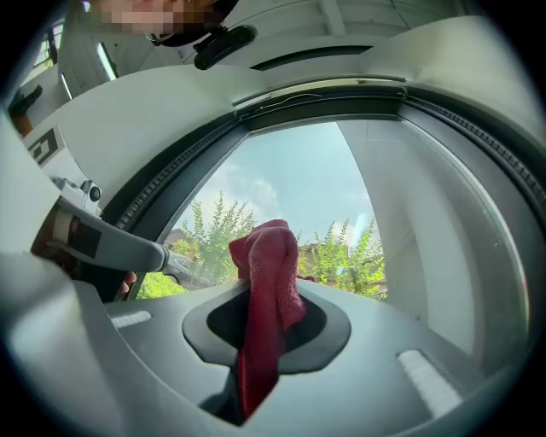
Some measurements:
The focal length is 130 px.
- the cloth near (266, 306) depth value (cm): 7.1
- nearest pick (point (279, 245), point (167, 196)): point (279, 245)
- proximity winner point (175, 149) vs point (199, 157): point (175, 149)
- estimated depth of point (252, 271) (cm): 8.4
